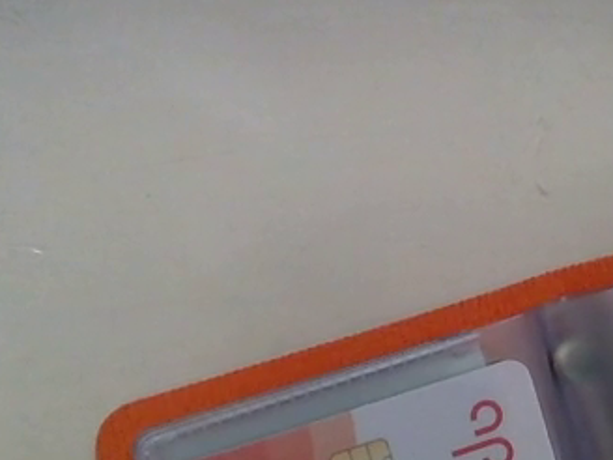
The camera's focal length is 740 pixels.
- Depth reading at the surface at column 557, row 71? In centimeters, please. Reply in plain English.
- I'd say 12.0 cm.
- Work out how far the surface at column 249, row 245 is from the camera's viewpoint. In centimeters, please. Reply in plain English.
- Depth: 11.6 cm.
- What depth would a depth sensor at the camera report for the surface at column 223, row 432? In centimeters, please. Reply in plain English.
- 10.8 cm from the camera.
